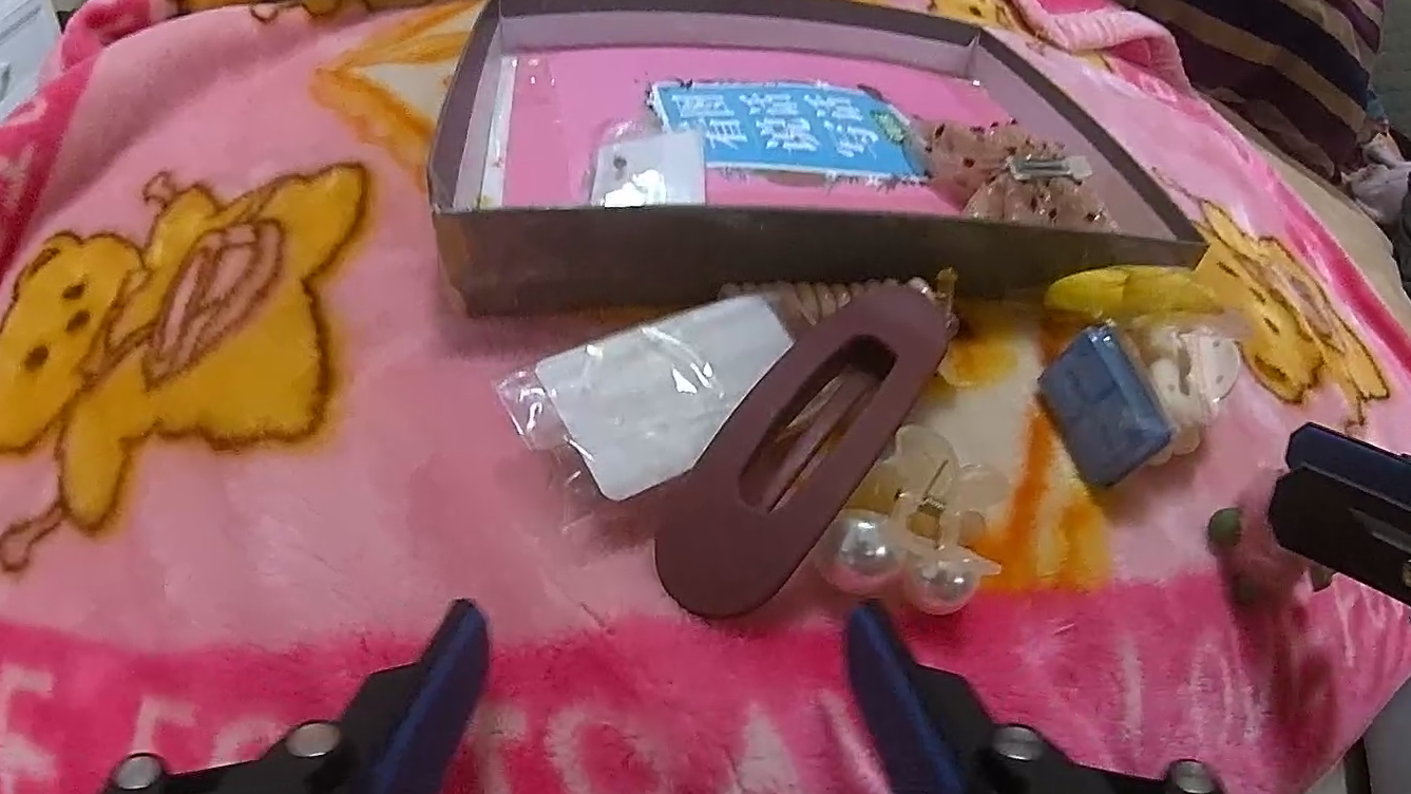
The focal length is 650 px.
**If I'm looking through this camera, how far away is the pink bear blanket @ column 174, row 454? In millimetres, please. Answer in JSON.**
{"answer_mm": 153}

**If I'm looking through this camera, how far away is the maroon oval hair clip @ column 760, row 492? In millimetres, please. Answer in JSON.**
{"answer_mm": 142}

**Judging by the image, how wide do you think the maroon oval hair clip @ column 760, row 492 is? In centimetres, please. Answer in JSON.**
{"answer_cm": 3.3}

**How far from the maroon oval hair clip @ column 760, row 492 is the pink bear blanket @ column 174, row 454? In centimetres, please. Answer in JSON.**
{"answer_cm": 16.7}

